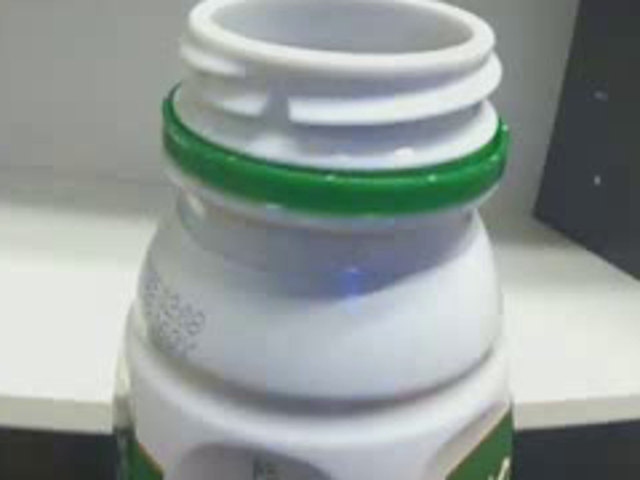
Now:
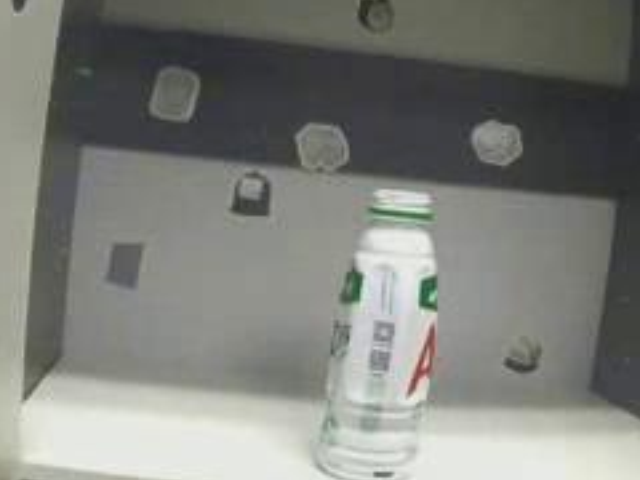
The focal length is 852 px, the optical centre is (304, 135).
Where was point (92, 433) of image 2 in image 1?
out of view
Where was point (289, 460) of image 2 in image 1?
[117, 328]
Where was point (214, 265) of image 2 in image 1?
[27, 16]
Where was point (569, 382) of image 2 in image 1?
[512, 206]
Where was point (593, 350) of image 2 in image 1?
[544, 162]
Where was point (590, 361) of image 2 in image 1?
[539, 176]
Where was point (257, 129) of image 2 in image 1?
out of view
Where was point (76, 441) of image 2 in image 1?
out of view
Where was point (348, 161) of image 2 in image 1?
out of view
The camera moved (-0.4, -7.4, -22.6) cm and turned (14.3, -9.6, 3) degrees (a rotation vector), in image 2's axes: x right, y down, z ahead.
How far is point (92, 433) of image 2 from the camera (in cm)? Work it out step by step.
In image 1: out of view, so can't triangulate
Depth ≈ 52.9 cm
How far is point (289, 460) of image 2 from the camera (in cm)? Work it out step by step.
In image 1: (117, 328)
Lens distortion: too large to triangulate
Depth ≈ 52.8 cm
